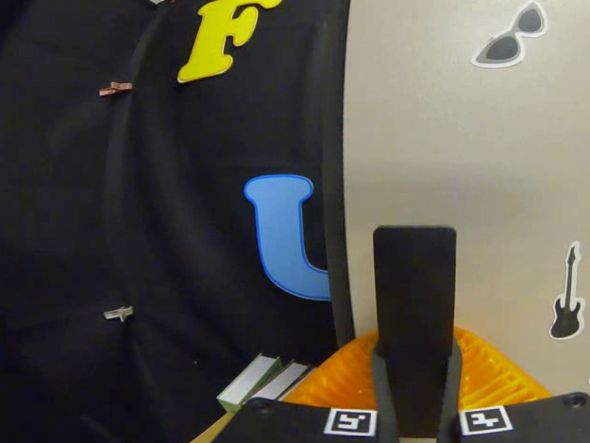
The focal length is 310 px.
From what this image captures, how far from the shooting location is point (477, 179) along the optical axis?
4.57 inches

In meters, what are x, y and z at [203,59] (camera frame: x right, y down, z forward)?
(-0.284, -0.448, 0.670)

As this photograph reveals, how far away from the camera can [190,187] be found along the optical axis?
2.255ft

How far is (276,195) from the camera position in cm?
63.8

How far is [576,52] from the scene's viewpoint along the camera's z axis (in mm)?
79

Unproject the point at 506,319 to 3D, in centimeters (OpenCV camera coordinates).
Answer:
(9.8, 6.0, 11.6)

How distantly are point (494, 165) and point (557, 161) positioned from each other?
0.107 ft

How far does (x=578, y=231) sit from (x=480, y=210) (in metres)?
0.053

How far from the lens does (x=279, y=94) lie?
0.612 metres

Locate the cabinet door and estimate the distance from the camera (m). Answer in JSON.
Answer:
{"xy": [553, 156], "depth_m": 0.097}

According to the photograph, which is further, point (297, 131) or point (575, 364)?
point (297, 131)

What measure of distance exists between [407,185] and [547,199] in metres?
0.068

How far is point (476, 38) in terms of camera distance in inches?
4.18

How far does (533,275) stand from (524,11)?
16.5 centimetres

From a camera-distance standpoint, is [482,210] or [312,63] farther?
[312,63]

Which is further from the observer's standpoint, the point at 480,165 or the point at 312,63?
the point at 312,63

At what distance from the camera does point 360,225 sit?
0.141 m

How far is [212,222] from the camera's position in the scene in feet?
2.215
